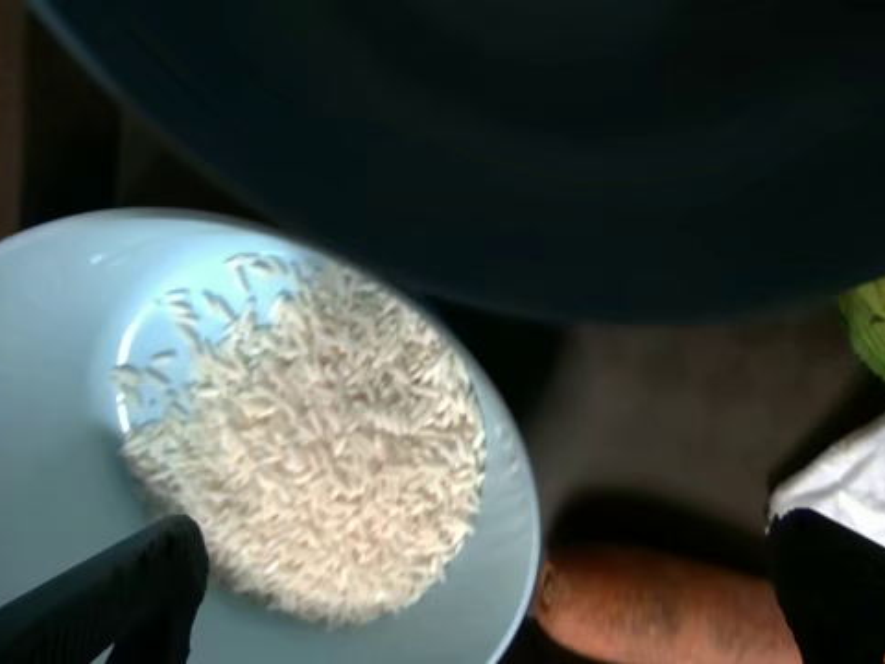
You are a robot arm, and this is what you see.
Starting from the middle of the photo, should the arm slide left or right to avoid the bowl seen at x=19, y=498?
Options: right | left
right

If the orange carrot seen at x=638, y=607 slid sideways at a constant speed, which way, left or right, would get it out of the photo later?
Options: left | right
left

